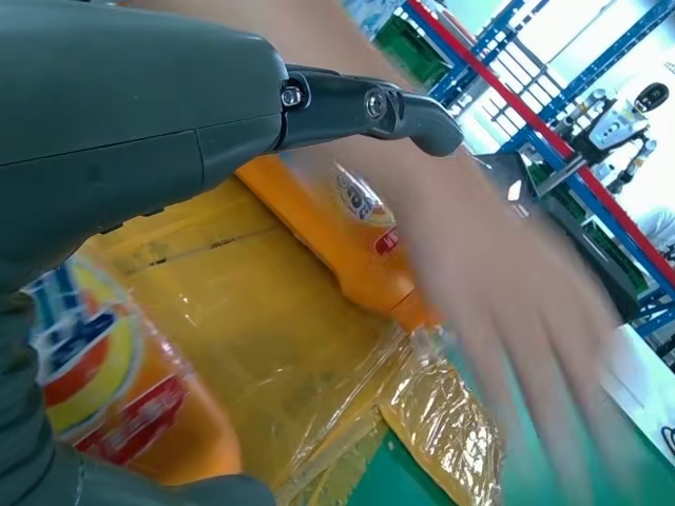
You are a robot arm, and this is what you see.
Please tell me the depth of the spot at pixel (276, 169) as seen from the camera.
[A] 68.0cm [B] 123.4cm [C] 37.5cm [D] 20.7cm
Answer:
[C]
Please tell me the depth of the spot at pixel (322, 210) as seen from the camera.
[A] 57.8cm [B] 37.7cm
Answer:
[B]
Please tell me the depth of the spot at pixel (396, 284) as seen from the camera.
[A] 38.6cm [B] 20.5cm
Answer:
[A]
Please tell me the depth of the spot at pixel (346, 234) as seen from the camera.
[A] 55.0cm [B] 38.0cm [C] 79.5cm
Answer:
[B]
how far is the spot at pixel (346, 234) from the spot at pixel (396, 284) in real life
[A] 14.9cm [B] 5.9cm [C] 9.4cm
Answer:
[B]
